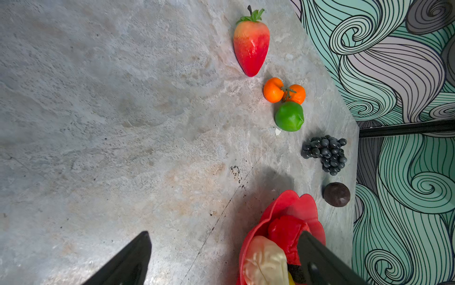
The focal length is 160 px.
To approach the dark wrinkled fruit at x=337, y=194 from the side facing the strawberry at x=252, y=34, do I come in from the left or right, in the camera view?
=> left
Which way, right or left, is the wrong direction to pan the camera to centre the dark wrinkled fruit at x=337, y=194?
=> left
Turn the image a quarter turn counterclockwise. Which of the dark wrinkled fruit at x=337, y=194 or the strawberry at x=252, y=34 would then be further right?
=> the dark wrinkled fruit
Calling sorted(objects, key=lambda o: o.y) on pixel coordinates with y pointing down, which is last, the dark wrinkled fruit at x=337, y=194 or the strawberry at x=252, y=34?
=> the dark wrinkled fruit
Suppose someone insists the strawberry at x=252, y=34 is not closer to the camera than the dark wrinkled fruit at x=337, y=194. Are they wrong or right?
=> wrong
